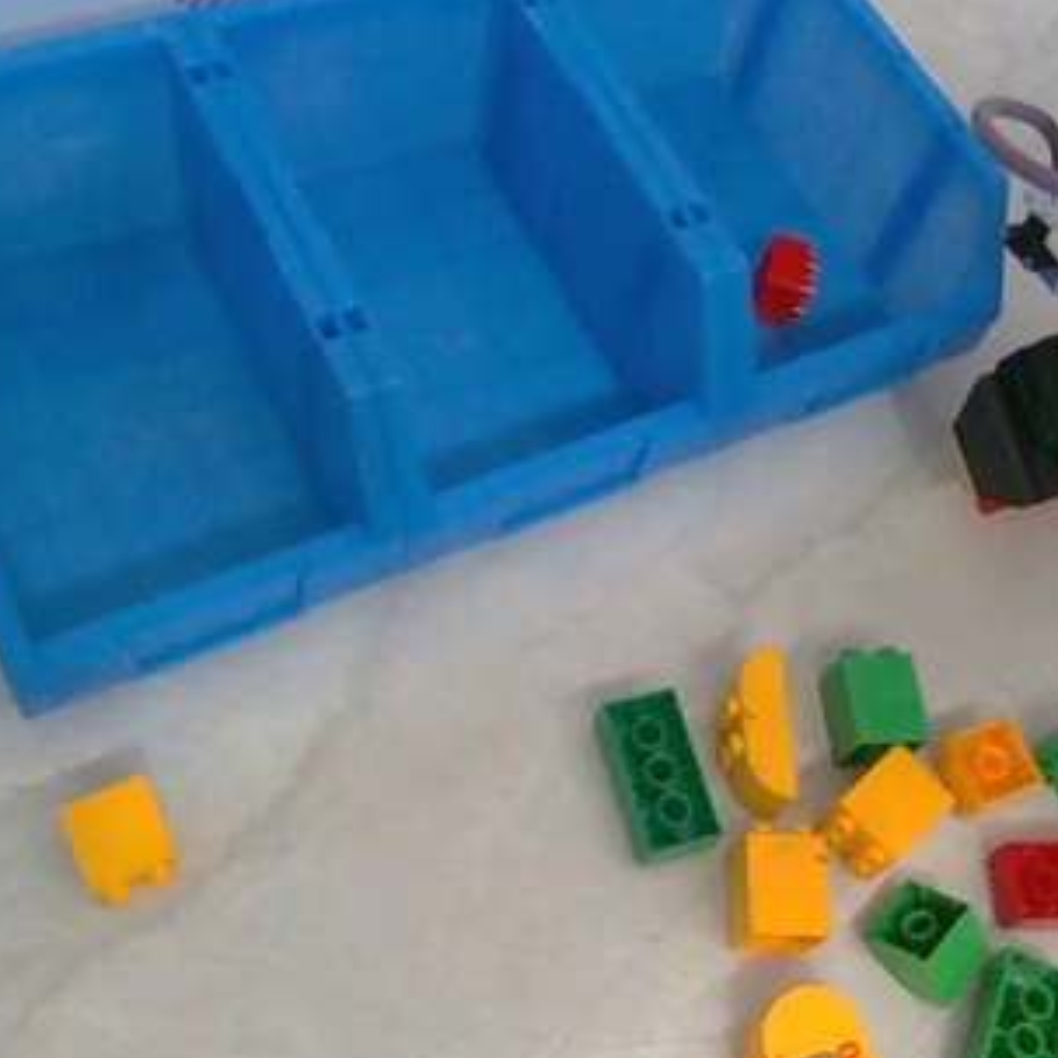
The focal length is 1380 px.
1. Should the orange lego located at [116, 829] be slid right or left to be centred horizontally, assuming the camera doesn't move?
right
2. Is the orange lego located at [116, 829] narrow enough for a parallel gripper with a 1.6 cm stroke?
no
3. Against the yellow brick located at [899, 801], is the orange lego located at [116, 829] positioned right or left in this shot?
left
